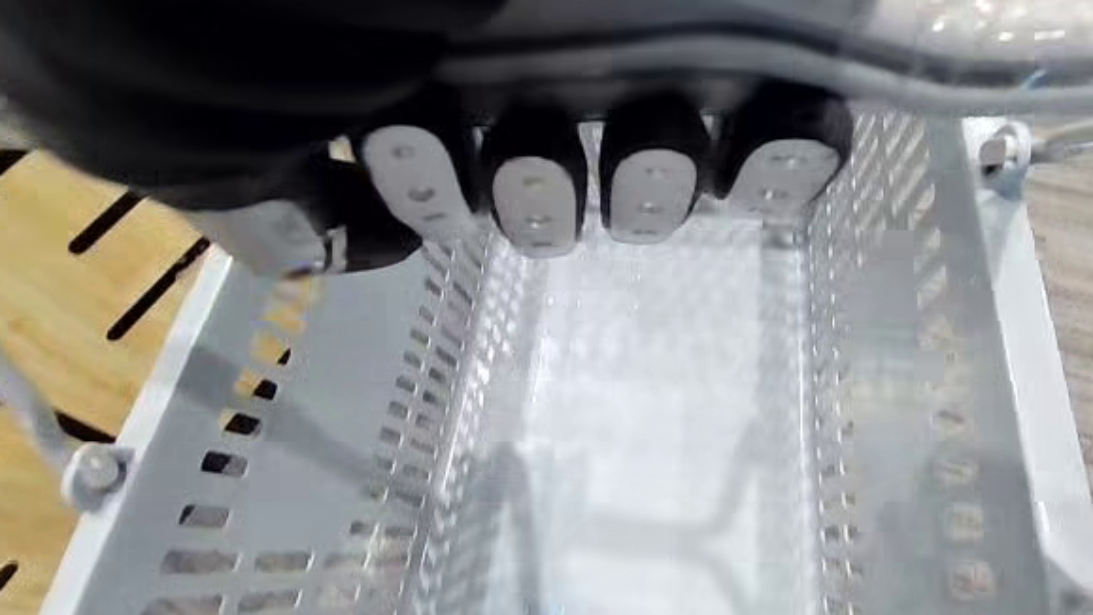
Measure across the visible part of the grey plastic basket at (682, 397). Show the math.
True size ~ 24.3 cm
Edge pixels: (140, 397), (1065, 397)
Size in pixels = 1065 - 140 = 925 px
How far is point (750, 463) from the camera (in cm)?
29.9
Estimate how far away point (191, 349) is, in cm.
18.2
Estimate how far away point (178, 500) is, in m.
0.171
